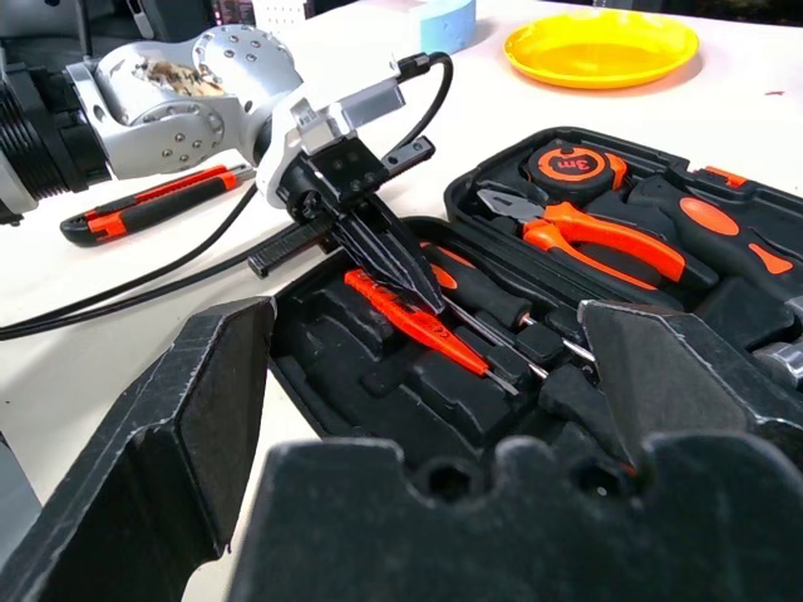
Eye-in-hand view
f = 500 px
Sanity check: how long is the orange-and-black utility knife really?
Roughly 0.145 m.
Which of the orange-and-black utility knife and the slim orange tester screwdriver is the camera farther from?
The orange-and-black utility knife.
